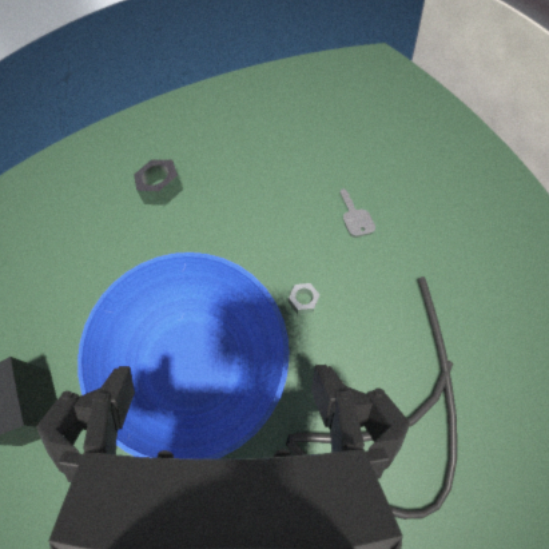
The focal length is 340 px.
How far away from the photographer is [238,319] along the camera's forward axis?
9.02 inches

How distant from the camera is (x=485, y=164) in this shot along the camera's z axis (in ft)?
1.027

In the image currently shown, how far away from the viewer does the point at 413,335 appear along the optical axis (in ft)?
0.767

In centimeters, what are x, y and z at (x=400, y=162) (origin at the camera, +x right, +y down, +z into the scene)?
(12.7, -11.1, 31.0)

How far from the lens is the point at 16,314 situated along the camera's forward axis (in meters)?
0.243

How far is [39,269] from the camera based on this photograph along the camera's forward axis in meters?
0.263

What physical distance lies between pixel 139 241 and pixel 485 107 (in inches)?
20.54

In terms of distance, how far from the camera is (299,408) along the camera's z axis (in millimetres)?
213

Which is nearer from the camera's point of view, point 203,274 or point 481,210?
point 203,274

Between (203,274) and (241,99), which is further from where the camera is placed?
(241,99)

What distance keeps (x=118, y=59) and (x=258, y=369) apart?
8.759ft

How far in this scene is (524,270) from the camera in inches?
10.11

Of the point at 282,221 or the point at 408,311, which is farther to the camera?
the point at 282,221

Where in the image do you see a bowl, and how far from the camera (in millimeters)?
[189,354], 226 millimeters

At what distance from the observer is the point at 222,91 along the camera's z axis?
36.7cm

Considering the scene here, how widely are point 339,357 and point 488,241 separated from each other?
0.595 feet

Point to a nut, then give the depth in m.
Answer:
(307,291), 0.245 m

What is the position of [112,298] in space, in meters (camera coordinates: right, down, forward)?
(-0.110, 0.016, 0.212)

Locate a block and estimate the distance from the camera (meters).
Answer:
(11, 402), 0.161 meters

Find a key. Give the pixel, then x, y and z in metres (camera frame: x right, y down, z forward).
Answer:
(355, 218), at (0.069, -0.047, 0.275)

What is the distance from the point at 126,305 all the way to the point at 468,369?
0.843 ft
